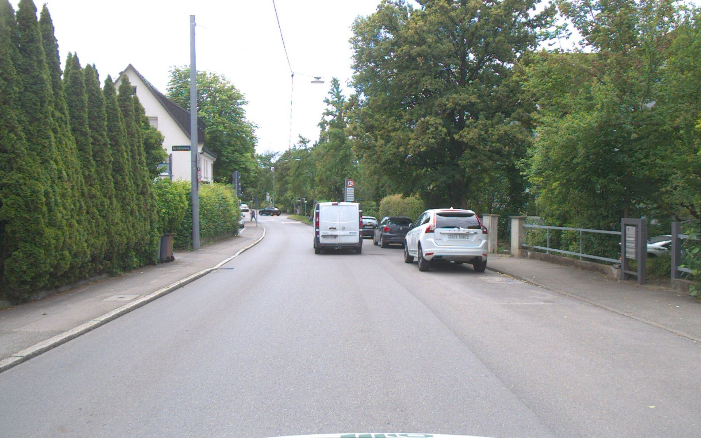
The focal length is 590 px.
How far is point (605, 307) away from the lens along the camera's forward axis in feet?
32.3

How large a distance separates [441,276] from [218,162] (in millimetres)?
49836

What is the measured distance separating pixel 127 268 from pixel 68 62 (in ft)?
17.2

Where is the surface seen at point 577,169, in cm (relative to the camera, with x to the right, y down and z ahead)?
(620, -124, 1648)

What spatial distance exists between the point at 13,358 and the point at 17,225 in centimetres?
396

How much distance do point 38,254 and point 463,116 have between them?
2329cm

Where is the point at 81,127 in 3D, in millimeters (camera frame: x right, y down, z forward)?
(-5903, -1808, 12674)

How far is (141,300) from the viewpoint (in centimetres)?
1060

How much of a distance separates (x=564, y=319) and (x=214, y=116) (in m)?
53.9

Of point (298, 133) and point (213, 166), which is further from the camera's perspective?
point (298, 133)

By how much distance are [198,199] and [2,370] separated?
18.6 m

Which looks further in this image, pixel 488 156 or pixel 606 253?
pixel 488 156

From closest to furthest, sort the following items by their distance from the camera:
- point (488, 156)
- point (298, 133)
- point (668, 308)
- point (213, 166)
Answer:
point (668, 308) < point (488, 156) < point (213, 166) < point (298, 133)

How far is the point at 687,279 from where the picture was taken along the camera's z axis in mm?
11012

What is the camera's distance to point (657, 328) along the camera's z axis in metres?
8.11

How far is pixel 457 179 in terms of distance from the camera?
27.2 m

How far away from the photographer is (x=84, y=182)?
12284 millimetres

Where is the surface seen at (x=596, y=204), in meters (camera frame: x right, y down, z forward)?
(6.20, -0.26, 15.23)

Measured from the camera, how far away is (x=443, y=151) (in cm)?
3033

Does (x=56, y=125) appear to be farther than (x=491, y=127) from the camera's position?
No

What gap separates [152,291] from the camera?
475 inches

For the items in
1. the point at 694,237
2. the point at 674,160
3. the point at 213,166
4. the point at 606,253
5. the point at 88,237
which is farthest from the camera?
the point at 213,166

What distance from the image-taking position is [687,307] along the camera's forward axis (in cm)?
964
